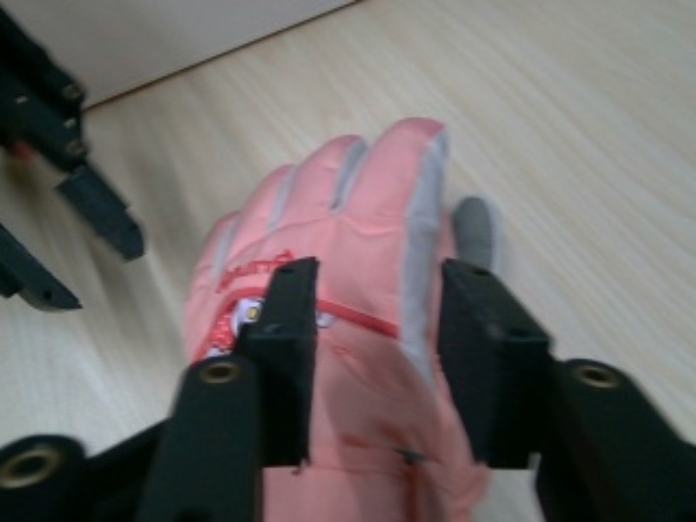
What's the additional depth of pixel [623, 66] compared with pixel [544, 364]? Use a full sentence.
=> The camera's distance to pixel [623, 66] is greater than its distance to pixel [544, 364] by 23.2 cm.
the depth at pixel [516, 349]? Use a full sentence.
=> From the viewpoint of this photo, pixel [516, 349] is 7.1 cm away.
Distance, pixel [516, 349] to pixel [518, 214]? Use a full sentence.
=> Pixel [516, 349] and pixel [518, 214] sit about 19.5 cm from each other.
